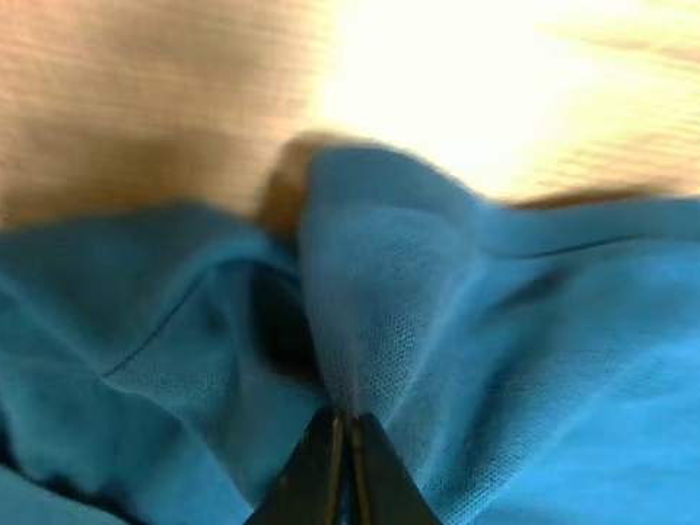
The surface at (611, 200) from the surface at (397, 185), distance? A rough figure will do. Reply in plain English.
distance from the surface at (611, 200) to the surface at (397, 185) is roughly 0.09 meters
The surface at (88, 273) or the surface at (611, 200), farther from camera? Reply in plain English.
Seen from the camera, of the surface at (88, 273) and the surface at (611, 200) the further one is the surface at (611, 200).
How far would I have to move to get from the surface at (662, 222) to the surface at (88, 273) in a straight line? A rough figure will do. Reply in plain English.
In the real scene, the surface at (662, 222) and the surface at (88, 273) are separated by 0.20 meters, point to point.
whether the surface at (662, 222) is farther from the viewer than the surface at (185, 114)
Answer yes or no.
yes
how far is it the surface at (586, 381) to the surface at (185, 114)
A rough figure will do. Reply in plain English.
The 3D distance between the surface at (586, 381) and the surface at (185, 114) comes to 0.17 meters.
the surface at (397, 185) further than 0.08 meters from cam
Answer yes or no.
yes
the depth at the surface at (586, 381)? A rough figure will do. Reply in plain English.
The surface at (586, 381) has a depth from the camera of 0.17 meters.
